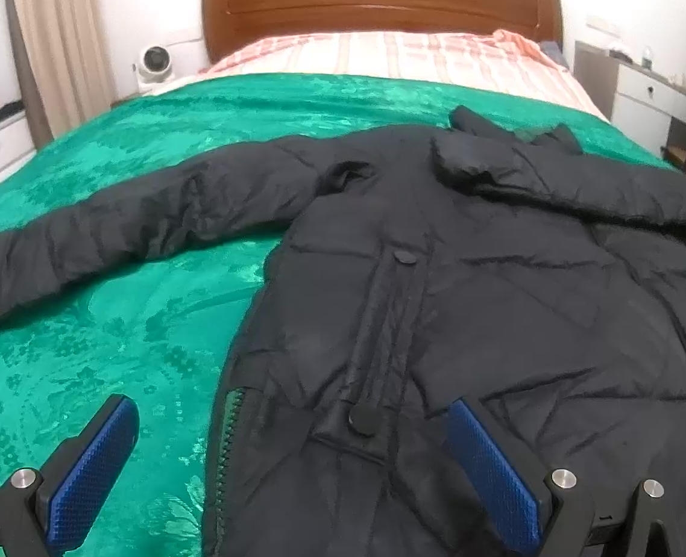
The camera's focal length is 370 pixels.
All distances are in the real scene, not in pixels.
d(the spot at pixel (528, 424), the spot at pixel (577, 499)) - 0.068 m.
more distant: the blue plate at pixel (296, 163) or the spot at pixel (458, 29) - Not in frame.
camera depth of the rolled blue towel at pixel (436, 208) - Not visible.
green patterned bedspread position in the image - (66, 364)
